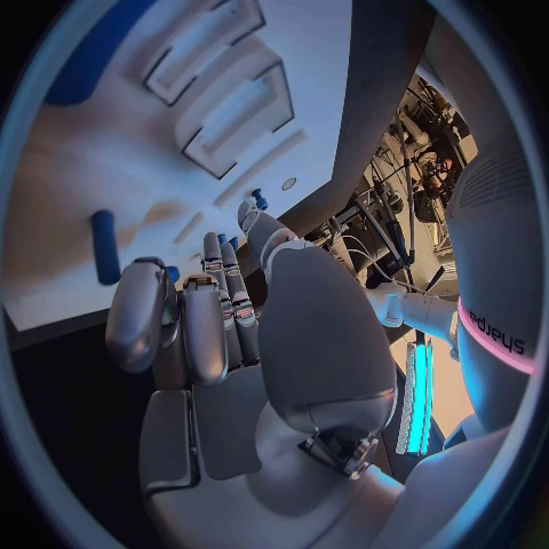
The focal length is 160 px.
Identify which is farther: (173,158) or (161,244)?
(161,244)

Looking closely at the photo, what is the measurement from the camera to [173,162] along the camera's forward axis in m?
0.086

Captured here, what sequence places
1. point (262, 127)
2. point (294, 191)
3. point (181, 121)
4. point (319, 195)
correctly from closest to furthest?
point (181, 121) → point (262, 127) → point (294, 191) → point (319, 195)

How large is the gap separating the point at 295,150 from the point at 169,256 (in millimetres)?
195

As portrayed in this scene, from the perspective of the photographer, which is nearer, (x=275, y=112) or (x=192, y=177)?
(x=275, y=112)

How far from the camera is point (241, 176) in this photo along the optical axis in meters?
0.144

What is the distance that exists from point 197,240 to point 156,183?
112mm

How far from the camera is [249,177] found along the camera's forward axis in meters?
0.147

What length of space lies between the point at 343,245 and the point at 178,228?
1491 millimetres

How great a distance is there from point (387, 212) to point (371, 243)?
0.831m

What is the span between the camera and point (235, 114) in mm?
70

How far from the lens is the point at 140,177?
0.075 m

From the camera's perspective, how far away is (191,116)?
0.199 ft

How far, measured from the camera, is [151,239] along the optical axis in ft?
0.442

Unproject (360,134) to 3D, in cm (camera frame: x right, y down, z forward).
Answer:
(13.8, -17.1, 17.4)

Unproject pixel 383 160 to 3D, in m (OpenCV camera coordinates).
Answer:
(1.982, -1.588, 1.975)

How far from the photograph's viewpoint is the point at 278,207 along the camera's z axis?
0.253m
